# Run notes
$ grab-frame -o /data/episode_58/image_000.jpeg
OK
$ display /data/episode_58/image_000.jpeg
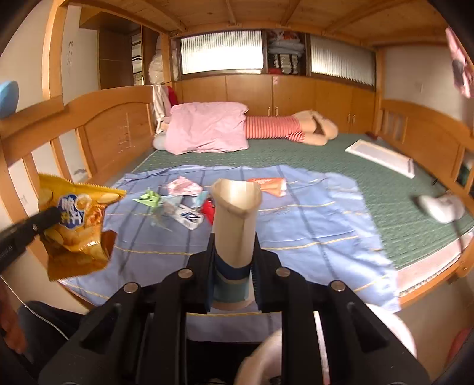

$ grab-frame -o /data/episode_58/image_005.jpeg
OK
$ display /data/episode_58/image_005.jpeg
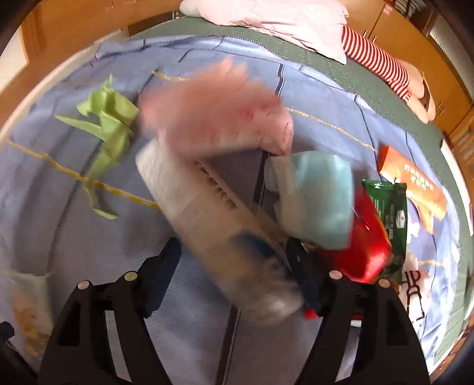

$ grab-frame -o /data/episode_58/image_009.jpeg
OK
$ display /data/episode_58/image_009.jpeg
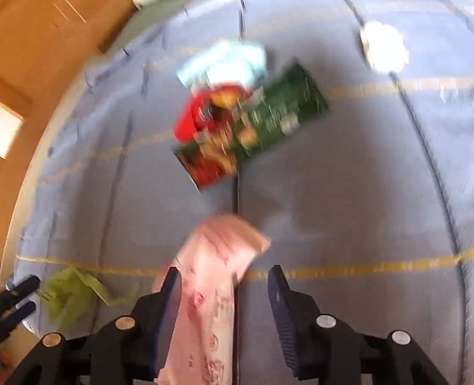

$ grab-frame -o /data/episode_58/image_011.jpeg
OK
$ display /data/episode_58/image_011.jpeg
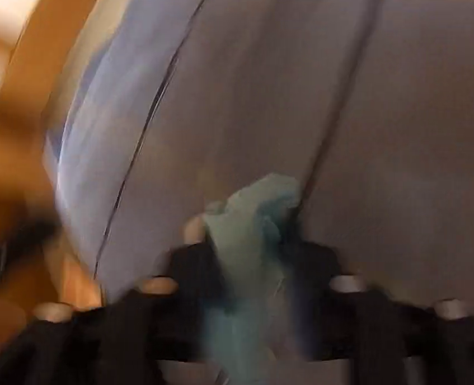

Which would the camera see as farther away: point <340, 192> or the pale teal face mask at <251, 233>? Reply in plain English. Ranking point <340, 192> and the pale teal face mask at <251, 233> by depth, the farther comes out as point <340, 192>.
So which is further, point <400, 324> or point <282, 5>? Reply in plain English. Seen from the camera, of point <400, 324> and point <282, 5> the further one is point <282, 5>.
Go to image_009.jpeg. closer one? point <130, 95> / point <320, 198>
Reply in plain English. Measured from the camera, the closer of point <130, 95> and point <320, 198> is point <320, 198>.
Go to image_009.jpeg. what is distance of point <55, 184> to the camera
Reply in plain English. Point <55, 184> lies at roughly 36.8 cm from the camera.
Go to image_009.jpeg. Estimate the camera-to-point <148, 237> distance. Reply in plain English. The z-distance from the camera to point <148, 237> is 22.2 cm.
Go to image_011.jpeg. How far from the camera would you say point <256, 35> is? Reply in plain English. Point <256, 35> sits 17.1 cm from the camera.
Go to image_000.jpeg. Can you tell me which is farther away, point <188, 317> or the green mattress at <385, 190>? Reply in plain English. Ranking point <188, 317> and the green mattress at <385, 190> by depth, the farther comes out as the green mattress at <385, 190>.
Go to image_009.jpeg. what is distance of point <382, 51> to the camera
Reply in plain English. The camera is separated from point <382, 51> by 19.7 cm.
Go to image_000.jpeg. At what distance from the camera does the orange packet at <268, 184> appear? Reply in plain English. In camera coordinates, the orange packet at <268, 184> has a depth of 59.2 cm.
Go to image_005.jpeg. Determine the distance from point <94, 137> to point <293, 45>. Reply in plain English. Between point <94, 137> and point <293, 45>, the distance is 39.6 cm.
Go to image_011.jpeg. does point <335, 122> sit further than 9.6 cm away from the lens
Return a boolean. true
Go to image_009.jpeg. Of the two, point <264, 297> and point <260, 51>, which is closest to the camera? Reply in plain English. Of point <264, 297> and point <260, 51>, the shallower in depth is point <264, 297>.
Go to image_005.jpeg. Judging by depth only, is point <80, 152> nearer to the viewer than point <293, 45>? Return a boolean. true
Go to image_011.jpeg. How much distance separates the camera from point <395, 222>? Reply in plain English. The range from the camera to point <395, 222> is 11.7 cm.
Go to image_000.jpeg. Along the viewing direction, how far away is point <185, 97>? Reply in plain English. The estimated depth of point <185, 97> from the camera is 137.6 cm.
